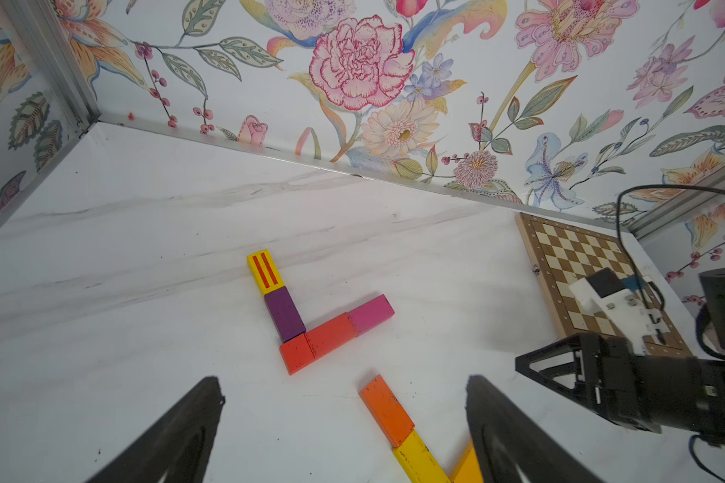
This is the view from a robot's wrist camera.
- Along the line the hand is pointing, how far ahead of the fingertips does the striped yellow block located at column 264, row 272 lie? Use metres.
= 0.231
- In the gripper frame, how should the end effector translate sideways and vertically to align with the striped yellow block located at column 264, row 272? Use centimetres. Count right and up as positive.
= [-10.2, -10.6]
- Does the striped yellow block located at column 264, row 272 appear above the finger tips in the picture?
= yes
